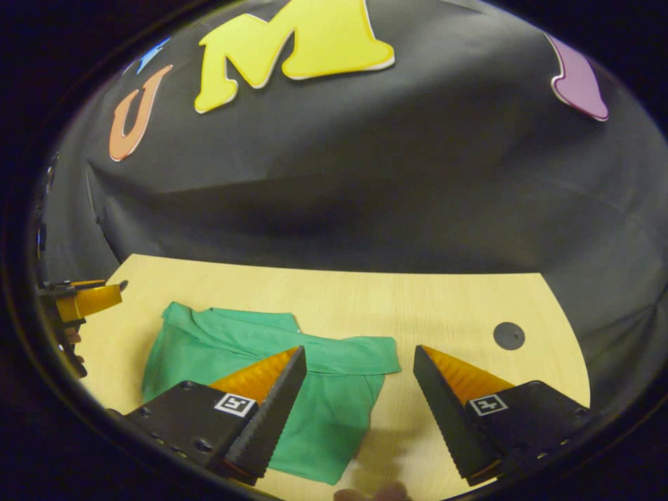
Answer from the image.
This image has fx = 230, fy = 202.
Input: Estimate how far from the lens the tabletop @ (509, 335) is. Measure in inches.
Output: about 8.6in
Input: the pale wood-grain table @ (442, 305) vs the folded green fabric shirt @ (331, 410), which is further away
Output: the pale wood-grain table
Input: please estimate depth for the point at (343, 117)
Measure in inches.
Output: about 9.3in
